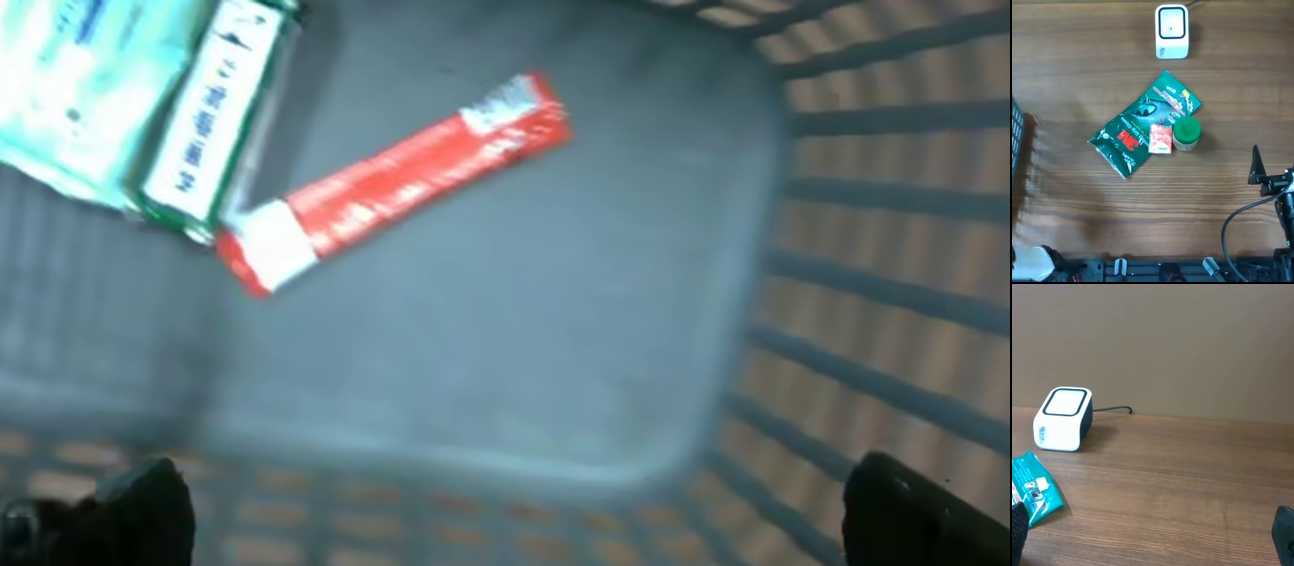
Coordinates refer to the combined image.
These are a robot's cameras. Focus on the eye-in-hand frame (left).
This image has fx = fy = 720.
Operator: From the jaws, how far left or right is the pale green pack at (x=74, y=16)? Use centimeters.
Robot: Left: 16.2 cm.
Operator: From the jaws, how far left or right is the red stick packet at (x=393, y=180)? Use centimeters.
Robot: Left: 5.4 cm.
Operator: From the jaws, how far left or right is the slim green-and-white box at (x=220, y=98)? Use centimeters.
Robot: Left: 11.2 cm.
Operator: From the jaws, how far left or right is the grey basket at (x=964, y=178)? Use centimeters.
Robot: Right: 15.0 cm.
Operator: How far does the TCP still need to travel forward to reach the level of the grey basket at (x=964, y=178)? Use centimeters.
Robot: 15.6 cm.
